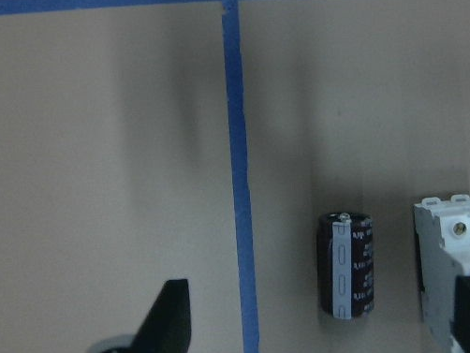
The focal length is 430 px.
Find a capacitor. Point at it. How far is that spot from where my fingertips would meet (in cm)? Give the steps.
Where the fingertips would meet: pixel (317, 287), depth ≈ 16.0 cm
Capacitor: pixel (345, 233), depth ≈ 23.1 cm
Forward = object depth − fingertip depth = 23.1 − 16.0 = 7.1 cm
Right of the fingertips ≈ 2.0 cm
Down from the fingertips ≈ -0.3 cm
Total distance = √(forward² + right² + down²) = √(7.1² + 2.0² + (-0.3)²) = 7.4 cm
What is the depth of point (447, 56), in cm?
26.0
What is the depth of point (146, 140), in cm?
25.6
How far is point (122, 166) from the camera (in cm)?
25.6
